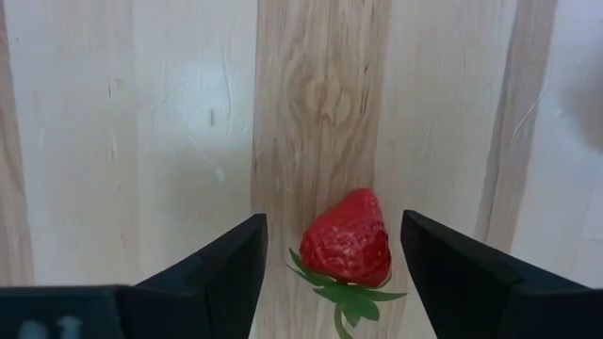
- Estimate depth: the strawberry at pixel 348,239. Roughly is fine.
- ~92 mm
